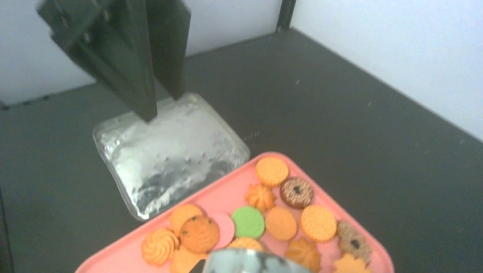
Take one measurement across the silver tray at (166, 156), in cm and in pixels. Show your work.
True size: about 18.7 cm
Opposite edges: (113, 177), (224, 120)
Size in pixels = sqrt((224 - 113)^2 + (177 - 120)^2) = 125 px
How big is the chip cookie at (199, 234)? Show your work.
True size: about 4.3 cm
Opposite edges: (180, 234), (219, 234)
Size in pixels = 219 - 180 = 39 px
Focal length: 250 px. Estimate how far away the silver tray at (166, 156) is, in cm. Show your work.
Distance = focal length * true size / size in pixels = 250 * 18.7 / 125 = 37.4 cm
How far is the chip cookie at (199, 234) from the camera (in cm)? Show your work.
Distance = focal length * true size / size in pixels = 250 * 4.3 / 39 = 27.6 cm
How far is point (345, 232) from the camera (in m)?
0.30
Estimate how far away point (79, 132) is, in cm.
38.2
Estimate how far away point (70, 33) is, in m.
0.16
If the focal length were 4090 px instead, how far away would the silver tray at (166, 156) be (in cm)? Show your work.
Distance = focal length * true size / size in pixels = 4090 * 18.7 / 125 = 611.9 cm
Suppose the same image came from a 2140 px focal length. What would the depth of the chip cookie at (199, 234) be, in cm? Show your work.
Distance = focal length * true size / size in pixels = 2140 * 4.3 / 39 = 235.9 cm
